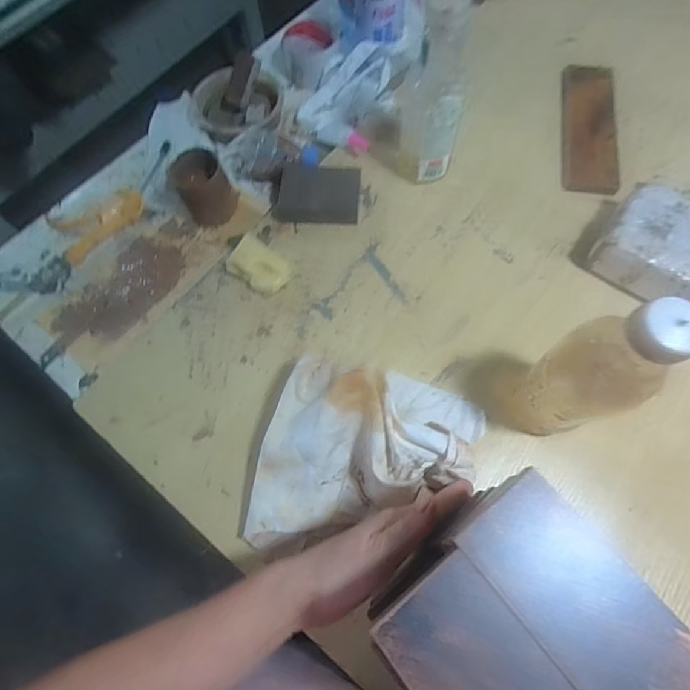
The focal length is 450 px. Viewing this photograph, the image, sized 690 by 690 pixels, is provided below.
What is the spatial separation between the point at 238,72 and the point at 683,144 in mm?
603

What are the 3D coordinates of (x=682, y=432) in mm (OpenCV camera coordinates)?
(338, 88, 447)

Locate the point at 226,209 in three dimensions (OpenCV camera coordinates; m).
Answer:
(-0.149, -0.170, 0.558)

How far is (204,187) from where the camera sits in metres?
0.518

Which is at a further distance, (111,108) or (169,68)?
(169,68)

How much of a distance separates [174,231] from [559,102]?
55.1 centimetres

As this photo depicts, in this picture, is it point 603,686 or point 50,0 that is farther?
point 50,0

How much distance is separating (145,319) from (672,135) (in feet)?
2.351

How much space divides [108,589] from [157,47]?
5.165 ft

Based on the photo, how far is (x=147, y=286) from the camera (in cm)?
53.7

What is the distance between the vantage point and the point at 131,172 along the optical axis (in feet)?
1.988

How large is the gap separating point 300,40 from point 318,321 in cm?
44.8

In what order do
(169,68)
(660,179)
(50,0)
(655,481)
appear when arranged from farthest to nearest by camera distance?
(169,68)
(50,0)
(660,179)
(655,481)

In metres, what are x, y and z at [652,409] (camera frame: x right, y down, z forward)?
(0.314, 0.066, 0.455)

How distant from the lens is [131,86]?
130.1 centimetres

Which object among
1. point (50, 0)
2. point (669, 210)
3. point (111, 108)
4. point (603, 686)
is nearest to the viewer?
point (603, 686)

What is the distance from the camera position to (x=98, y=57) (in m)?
1.149

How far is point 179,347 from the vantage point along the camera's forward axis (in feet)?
1.611

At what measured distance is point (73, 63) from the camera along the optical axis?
1.061 metres

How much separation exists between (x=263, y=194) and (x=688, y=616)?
63.4 cm

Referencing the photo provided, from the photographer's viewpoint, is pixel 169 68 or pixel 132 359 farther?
pixel 169 68

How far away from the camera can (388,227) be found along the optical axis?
1.809ft

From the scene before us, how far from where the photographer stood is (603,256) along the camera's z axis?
1.597 ft
